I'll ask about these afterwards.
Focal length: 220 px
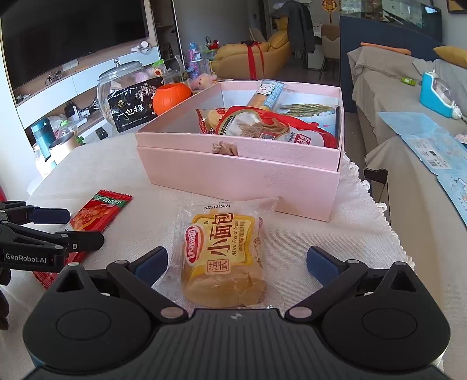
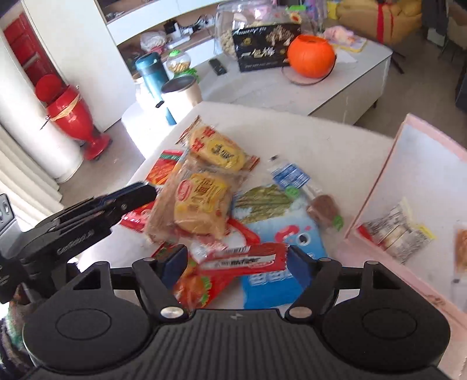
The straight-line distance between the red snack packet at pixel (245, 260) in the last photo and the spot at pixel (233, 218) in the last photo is 5cm.
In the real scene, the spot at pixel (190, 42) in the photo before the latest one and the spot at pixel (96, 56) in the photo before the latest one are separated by 183cm, point to point.
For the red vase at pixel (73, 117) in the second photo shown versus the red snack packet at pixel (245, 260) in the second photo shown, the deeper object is the red vase.
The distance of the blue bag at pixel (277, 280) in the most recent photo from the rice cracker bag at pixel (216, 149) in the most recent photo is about 17cm.
